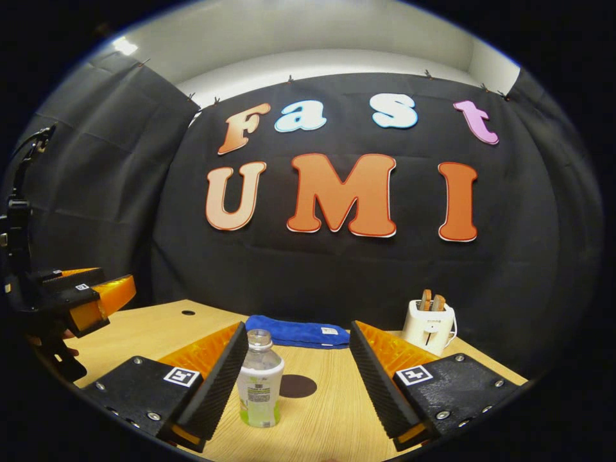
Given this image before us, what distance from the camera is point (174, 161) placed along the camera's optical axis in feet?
3.27

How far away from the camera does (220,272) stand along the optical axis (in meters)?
0.75

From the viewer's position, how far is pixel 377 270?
62.1 cm

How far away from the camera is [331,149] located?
711 millimetres

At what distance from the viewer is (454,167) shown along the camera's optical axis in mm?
564

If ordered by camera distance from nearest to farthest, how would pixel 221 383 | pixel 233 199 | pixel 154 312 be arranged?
pixel 221 383 < pixel 154 312 < pixel 233 199

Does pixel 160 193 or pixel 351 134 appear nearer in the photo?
pixel 351 134

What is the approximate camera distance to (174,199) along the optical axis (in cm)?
89.4

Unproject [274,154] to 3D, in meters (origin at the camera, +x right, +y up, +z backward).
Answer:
(-0.130, 0.354, -0.778)

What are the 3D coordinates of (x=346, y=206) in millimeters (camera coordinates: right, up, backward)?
(127, 89, -659)

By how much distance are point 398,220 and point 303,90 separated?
883mm

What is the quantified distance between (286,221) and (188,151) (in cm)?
85.4

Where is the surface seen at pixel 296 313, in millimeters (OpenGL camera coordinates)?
(-37, -329, -673)

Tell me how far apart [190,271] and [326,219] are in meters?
0.64

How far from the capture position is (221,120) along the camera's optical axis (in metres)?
0.98

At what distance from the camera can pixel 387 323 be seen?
60.9cm

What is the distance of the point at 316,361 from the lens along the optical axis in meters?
0.43

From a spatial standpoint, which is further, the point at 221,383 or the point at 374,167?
the point at 374,167

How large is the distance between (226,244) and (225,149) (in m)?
0.54

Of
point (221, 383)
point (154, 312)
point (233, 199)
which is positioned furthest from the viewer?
point (233, 199)

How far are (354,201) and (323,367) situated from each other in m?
0.56

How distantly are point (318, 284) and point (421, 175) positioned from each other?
0.55 meters

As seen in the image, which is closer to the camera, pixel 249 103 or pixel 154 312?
pixel 154 312
